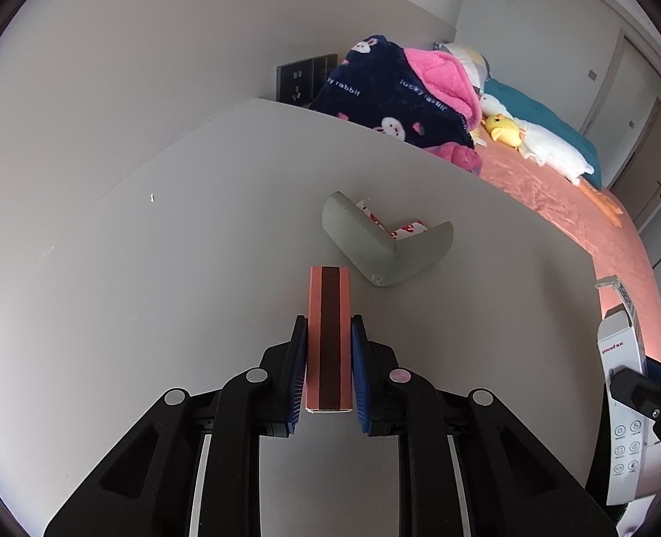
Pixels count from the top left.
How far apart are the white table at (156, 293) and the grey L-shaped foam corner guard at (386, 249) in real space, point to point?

Roughly 14.1 centimetres.

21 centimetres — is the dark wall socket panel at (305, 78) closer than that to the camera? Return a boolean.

false

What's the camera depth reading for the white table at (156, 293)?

14.2 centimetres or so.

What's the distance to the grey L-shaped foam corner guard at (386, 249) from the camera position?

I'd say 13.8 centimetres.

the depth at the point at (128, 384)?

Approximately 10.8 centimetres.

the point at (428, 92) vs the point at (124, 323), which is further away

Looks like the point at (428, 92).

